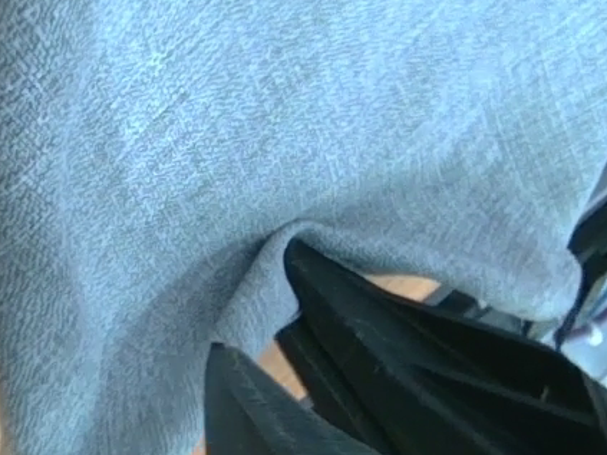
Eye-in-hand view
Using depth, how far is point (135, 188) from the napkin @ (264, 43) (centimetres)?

Straight line: 3.7 centimetres.

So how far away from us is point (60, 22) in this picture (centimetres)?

Around 13.5 centimetres.

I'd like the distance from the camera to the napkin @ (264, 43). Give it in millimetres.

The depth is 180 millimetres.

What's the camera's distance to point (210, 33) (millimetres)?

167 millimetres, roughly.

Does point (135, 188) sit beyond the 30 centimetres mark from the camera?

no

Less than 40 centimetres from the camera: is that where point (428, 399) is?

yes

